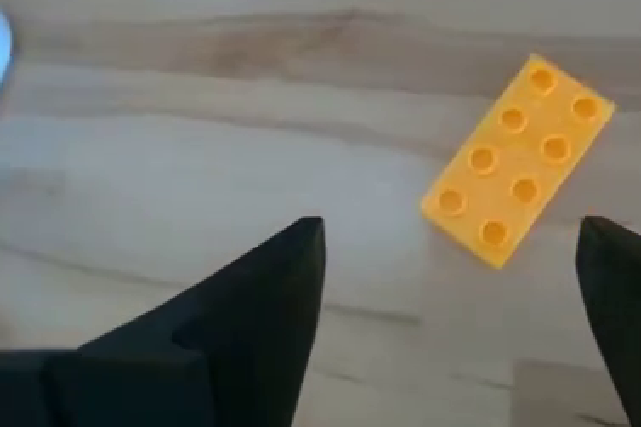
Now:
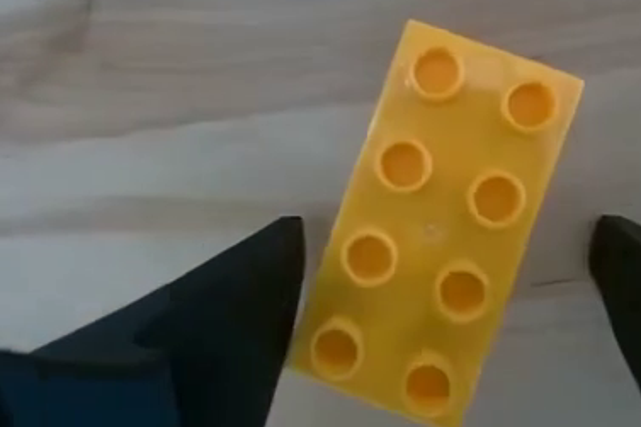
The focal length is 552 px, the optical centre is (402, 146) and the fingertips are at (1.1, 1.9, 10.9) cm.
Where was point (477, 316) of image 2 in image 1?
[529, 204]
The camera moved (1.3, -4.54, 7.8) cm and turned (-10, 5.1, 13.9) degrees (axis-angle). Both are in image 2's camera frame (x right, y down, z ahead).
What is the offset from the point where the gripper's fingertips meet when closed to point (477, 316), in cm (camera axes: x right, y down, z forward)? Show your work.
Same point in image 1: (529, 204)
Lens distortion: small
With the camera's turn undone = (529, 204) rotated by (10, -5.1, -13.9) degrees = (477, 82)
Parallax in y = 82 − 316 = -234 px
Pixels from centre = 82 − 146 = -64 px
Depth = (focal length × move down − pixels from centre × move ahead) / parallax = (552 × (-4.54) − (-64) × 7.8) / (-234) = (-2506.08 − (-499.2)) / (-234) = -2006.88 / (-234) = 8.6 cm
Right of the camera = (x − centre x) × depth / focal length = (477 − 402) × 8.6 / 552 = 1.2 cm
Down from the camera = (y − centre y) × depth / focal length = (316 − 146) × 8.6 / 552 = 2.6 cm
From the fingertips = (right, down, depth) − fingertips = (1.2, 2.6, 8.6) − (1.1, 1.9, 10.9) = (0.1, 0.7, -2.3) cm
Would closing now pinch that exact spot? yes
